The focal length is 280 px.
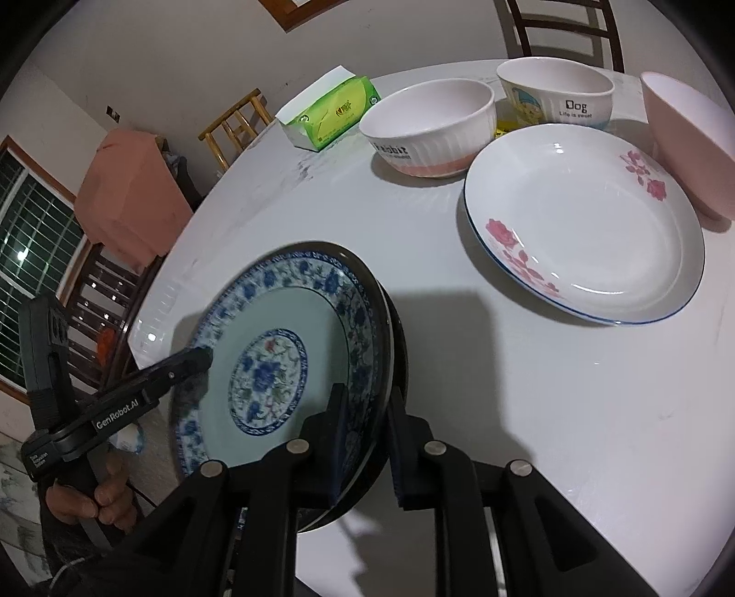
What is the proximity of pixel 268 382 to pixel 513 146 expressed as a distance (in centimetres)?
24.4

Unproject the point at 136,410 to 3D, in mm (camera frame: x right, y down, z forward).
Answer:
(-134, 54, 120)

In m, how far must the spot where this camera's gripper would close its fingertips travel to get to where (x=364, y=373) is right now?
0.012

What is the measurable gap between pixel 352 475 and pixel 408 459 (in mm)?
37

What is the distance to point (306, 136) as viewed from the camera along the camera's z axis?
32.5 cm

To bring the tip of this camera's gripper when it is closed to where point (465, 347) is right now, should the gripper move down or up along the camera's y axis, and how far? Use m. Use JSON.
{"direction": "up", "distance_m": 0.020}

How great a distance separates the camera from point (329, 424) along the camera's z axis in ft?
0.296

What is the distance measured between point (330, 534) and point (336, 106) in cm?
45.6

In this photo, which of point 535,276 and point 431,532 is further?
point 535,276

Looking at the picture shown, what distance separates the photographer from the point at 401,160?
0.608 ft

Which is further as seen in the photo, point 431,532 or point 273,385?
point 273,385

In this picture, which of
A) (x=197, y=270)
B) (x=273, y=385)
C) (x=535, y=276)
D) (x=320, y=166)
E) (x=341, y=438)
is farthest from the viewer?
(x=197, y=270)

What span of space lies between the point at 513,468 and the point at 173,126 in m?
2.374

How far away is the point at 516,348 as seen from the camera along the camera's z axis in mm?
134

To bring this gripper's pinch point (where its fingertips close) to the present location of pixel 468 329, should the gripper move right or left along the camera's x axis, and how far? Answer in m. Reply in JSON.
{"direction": "right", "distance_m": 0.059}

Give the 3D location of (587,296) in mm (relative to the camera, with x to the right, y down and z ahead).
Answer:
(127, -12, 122)

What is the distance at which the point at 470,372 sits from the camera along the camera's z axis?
141mm

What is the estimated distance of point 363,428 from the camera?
0.361 ft

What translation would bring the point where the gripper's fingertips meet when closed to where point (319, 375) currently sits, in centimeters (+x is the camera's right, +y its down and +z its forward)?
(-2.5, -0.5, 2.4)

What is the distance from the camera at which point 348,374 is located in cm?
14.0

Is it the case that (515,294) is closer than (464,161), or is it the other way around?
(515,294)

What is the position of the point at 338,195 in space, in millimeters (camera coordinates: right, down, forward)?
(-25, -125, 269)

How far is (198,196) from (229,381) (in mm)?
2730

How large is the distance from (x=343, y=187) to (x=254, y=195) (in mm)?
190

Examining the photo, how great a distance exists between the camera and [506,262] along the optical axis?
12.9 centimetres

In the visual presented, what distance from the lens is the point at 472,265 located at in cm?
16.7

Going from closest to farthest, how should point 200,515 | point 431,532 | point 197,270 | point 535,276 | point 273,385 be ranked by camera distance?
1. point 200,515
2. point 431,532
3. point 535,276
4. point 273,385
5. point 197,270
